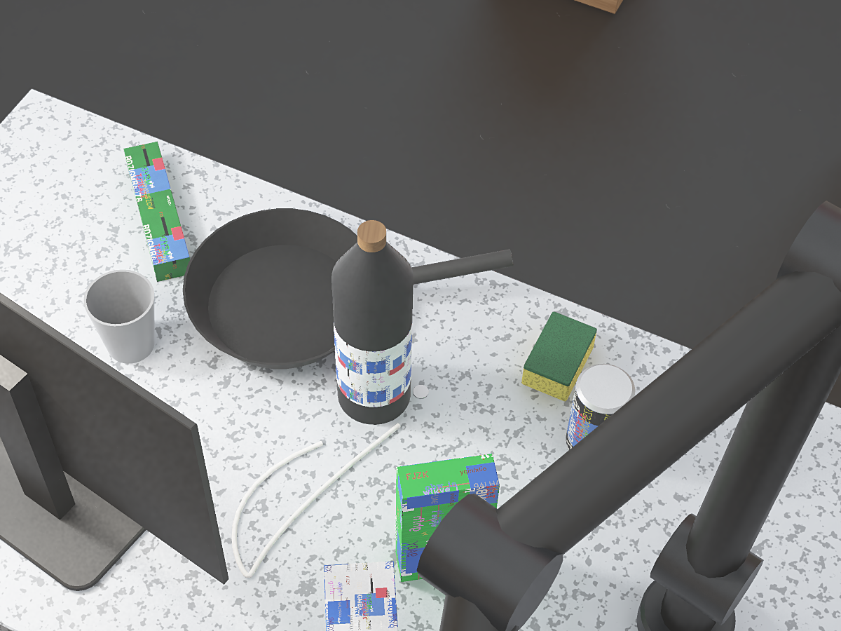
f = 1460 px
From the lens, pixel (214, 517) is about 1.41 m away.
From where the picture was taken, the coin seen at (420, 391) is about 1.76 m away.
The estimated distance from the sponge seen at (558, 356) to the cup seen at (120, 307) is 0.53 m.
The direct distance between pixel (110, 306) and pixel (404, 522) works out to 0.50 m.
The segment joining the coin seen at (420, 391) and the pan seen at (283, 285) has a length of 0.23 m.
